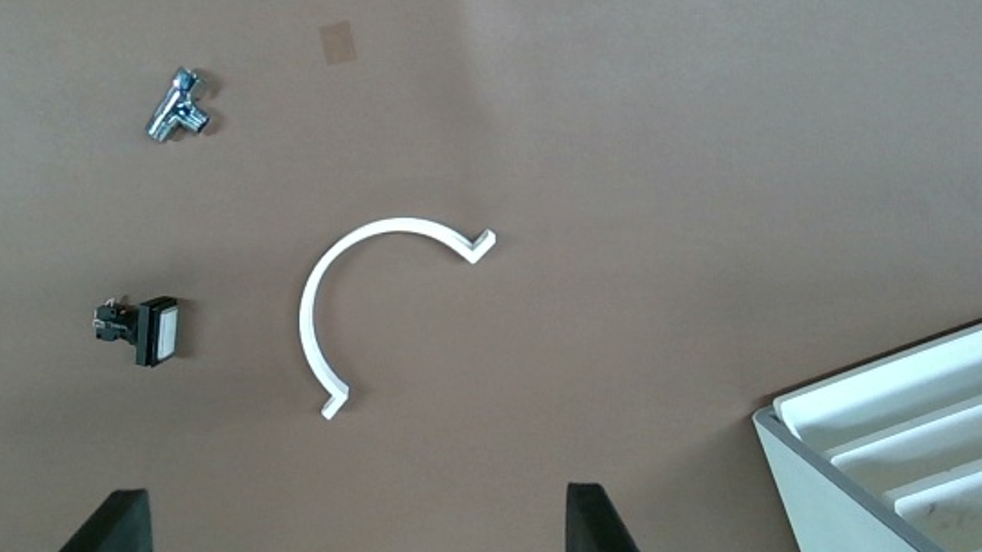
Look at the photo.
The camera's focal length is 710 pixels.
forward TCP travel left to the white curved clip (centimeters):
40
planar fingertip move to the white curved clip (centimeters):
right by 6, then up by 2
